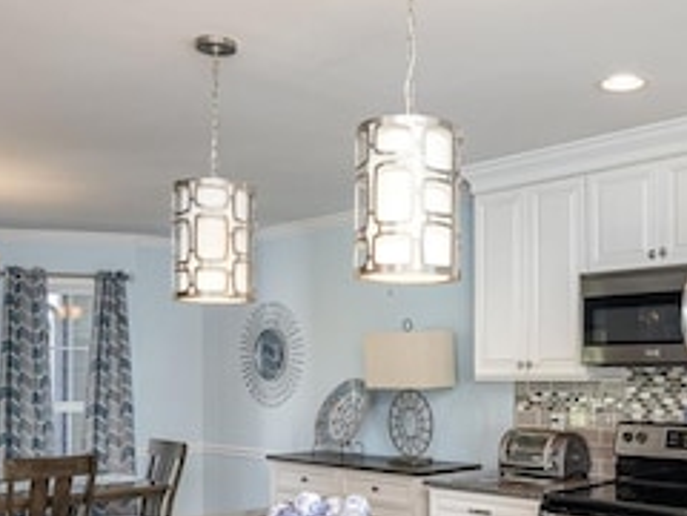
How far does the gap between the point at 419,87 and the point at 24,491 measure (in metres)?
3.67

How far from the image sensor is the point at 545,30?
2.81 m

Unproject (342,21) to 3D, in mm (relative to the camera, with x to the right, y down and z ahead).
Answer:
(12, -677, 2822)

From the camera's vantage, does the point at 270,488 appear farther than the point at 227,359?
No

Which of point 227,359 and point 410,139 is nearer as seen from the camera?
point 410,139

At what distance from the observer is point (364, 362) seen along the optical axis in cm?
543

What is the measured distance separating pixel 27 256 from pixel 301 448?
248 cm

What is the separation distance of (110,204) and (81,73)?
2.63 m

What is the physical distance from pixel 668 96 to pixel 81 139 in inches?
100

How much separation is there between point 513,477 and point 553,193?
1.35m

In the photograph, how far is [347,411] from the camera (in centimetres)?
577

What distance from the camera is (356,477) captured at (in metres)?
4.83

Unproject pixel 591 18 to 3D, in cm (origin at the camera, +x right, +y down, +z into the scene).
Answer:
(73, -69, 270)

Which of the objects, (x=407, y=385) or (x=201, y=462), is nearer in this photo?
(x=407, y=385)

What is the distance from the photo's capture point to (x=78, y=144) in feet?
14.7

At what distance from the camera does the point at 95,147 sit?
4522mm

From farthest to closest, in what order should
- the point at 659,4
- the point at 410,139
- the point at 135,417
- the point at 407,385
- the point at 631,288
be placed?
the point at 135,417 > the point at 407,385 > the point at 631,288 > the point at 659,4 > the point at 410,139

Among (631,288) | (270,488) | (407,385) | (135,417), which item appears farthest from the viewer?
(135,417)

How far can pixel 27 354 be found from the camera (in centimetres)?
686

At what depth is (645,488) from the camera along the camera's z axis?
372 cm

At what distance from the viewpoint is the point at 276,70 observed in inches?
130

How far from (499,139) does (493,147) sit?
0.49 feet

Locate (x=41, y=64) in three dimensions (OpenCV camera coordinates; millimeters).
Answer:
(-981, -624, 3357)
